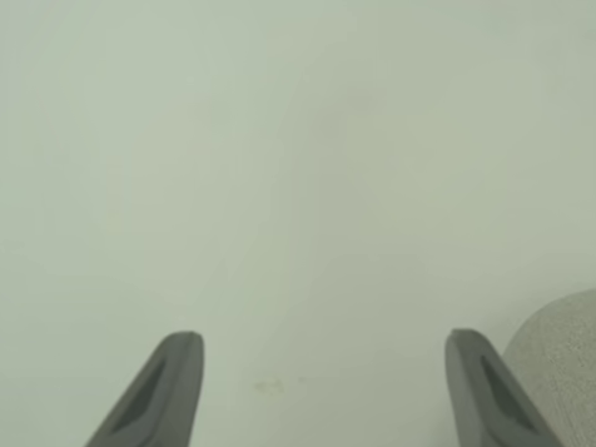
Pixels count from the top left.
Give me the depth of the point at (13, 98). Use mm. Digits only.

602

Does the point at (173, 368) appear deeper in the image than the point at (589, 359)? Write 1 for yes and 0 for no.

0

need distance the point at (13, 98) to the point at (286, 190)
Use mm. Digits only.

261

